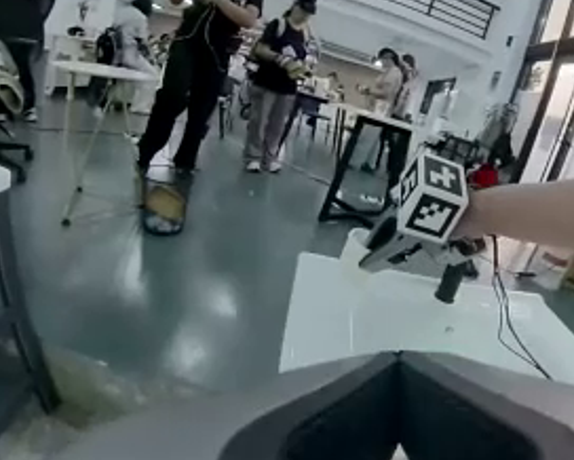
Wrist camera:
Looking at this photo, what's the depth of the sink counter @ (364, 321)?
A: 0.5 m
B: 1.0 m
A
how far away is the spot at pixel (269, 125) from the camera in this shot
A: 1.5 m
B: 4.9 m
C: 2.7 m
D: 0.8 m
C
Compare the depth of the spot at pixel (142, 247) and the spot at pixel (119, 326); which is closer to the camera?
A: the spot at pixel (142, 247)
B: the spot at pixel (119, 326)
B
